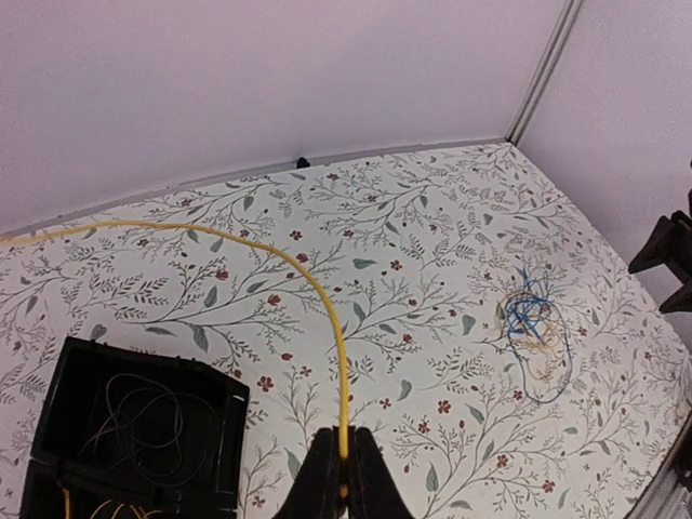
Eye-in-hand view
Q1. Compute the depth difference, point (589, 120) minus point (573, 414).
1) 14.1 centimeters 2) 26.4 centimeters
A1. 2)

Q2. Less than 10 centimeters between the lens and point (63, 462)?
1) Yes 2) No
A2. 2)

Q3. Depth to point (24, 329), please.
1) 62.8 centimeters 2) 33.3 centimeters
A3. 2)

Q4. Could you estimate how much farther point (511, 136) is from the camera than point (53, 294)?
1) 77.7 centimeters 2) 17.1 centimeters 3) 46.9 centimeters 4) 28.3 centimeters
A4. 3)

